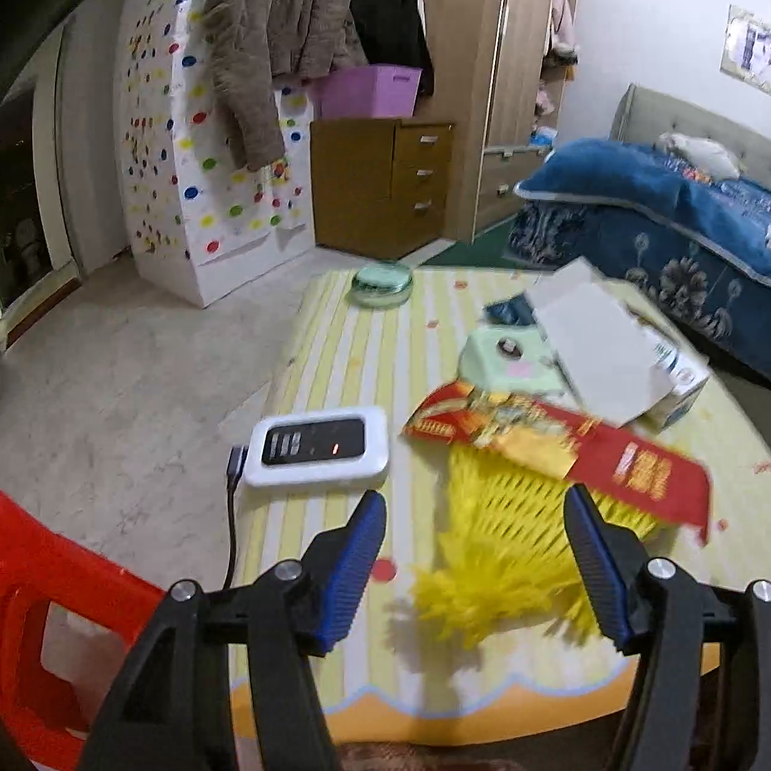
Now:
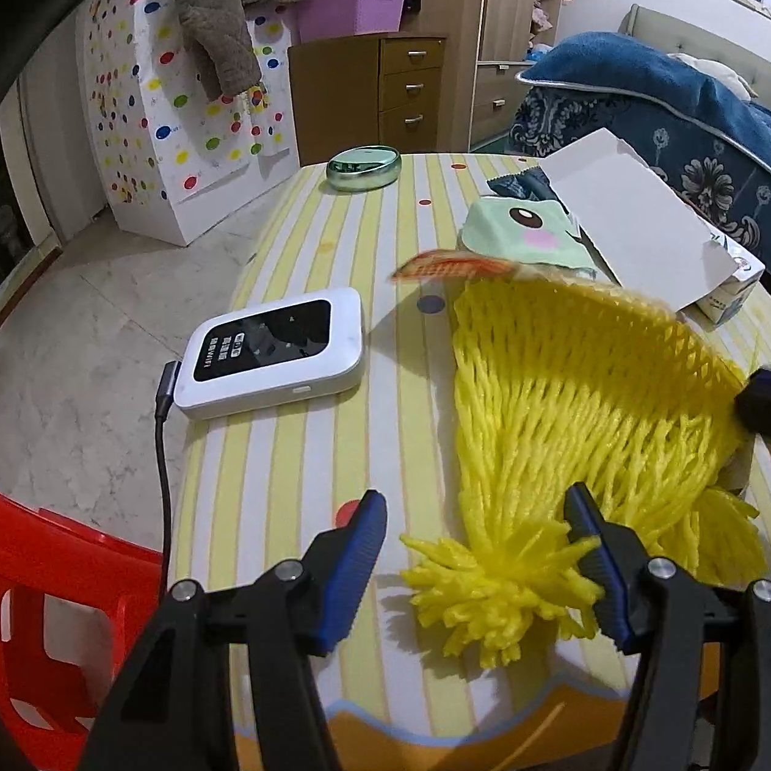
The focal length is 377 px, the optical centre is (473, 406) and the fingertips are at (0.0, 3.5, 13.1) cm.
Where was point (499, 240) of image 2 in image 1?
[487, 372]
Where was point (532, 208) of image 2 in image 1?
[516, 338]
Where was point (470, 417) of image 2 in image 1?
[457, 501]
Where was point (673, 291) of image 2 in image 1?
[621, 409]
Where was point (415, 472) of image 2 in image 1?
[421, 541]
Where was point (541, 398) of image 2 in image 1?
[504, 486]
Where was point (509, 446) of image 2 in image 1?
[480, 514]
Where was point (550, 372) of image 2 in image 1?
[514, 471]
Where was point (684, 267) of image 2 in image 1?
[633, 387]
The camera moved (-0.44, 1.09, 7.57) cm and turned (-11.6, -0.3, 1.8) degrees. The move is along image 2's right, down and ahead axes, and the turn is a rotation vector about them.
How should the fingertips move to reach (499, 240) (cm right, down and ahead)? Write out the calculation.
In image 1: (487, 372)
Lens distortion: too large to triangulate
Estimated depth ~ 20.9 cm
Right of the camera ~ 1.5 cm
Down from the camera ~ -9.9 cm
Offset = (right, down, depth) - fingertips = (1.5, -9.9, 20.9) - (0.0, 3.5, 13.1) = (1.5, -13.4, 7.8) cm
Between the fingers? no
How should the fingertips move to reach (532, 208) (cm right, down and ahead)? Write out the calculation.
In image 1: (516, 338)
Lens distortion: too large to triangulate
Estimated depth ~ 23.5 cm
Right of the camera ~ 4.1 cm
Down from the camera ~ -13.8 cm
Offset = (right, down, depth) - fingertips = (4.1, -13.8, 23.5) - (0.0, 3.5, 13.1) = (4.1, -17.3, 10.4) cm
Between the fingers? no
